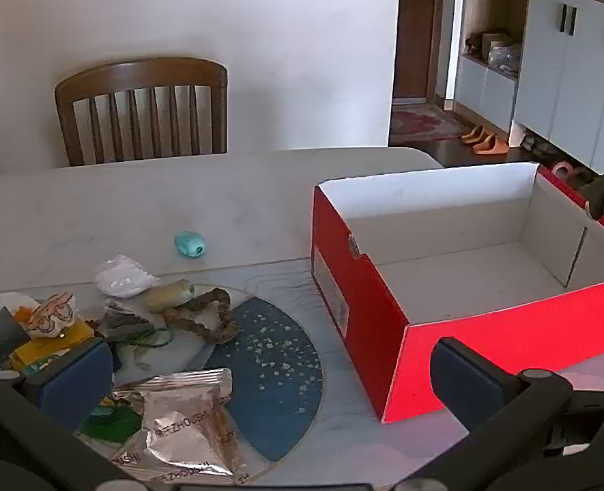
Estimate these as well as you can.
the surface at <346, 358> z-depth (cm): 44.4
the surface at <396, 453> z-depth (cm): 36.2
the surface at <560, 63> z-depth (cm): 219.0
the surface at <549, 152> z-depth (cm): 252.0
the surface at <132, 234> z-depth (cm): 59.8
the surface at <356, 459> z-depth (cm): 35.8
